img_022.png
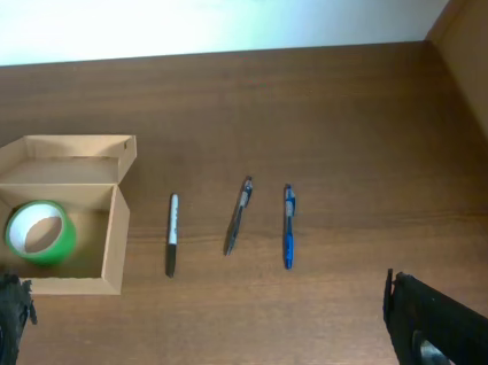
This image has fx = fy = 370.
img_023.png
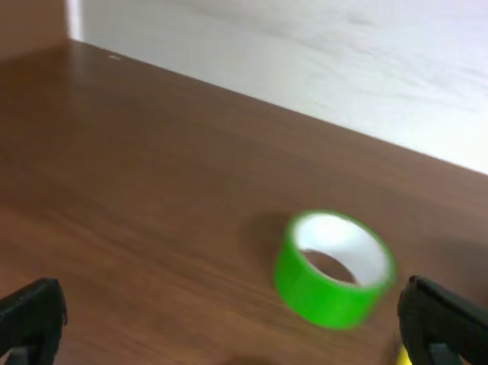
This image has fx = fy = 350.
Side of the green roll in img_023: right.
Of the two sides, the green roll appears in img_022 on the left.
